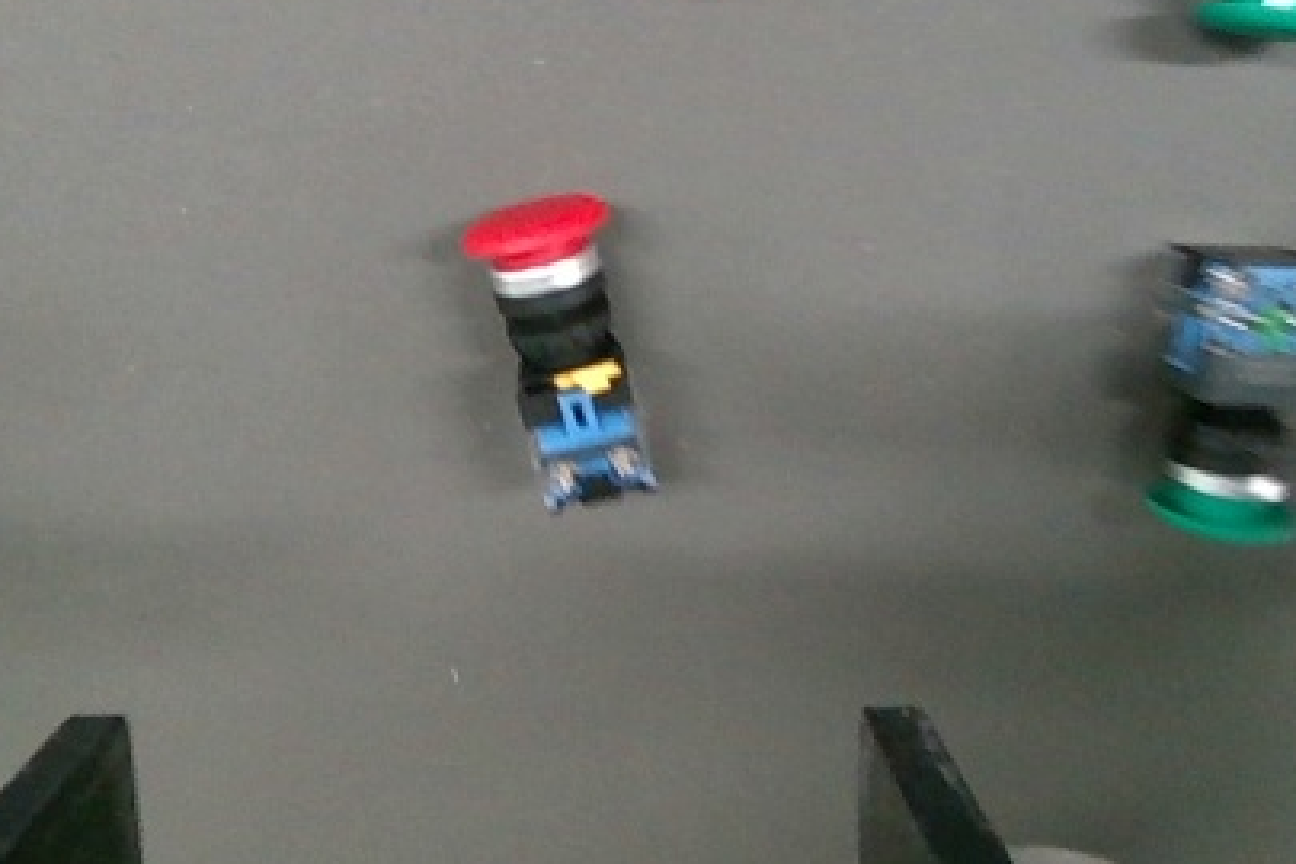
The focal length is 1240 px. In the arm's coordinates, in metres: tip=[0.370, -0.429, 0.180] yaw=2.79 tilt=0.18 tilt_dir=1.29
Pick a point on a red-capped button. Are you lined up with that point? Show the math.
Red-capped button: pixel (561, 347)
Going straight down, the gripper lands at: (530, 400)
Error right in the image ≈ 0.008 m
Error up in the image ≈ 0.015 m
Image right, in the arm's axes = (cos(yaw), sin(yaw)) = (cos(2.79), sin(2.79)) = (-0.939, 0.344)
Image up, in the arm's axes = (-sin(yaw), cos(yaw)) = (-0.344, -0.939)
Move = error right × image right + error up × image up = 0.008 × (-0.939, 0.344) + 0.015 × (-0.344, -0.939) = (-0.013, -0.011) m
New position = tip + move = (0.370, -0.429) + (-0.013, -0.011) = (0.357, -0.440) m
Distance to move = √((-0.013)² + (-0.011)²) = 0.017 m
Lined up (within 0.02 m)? 0.017 < 0.02, so yes
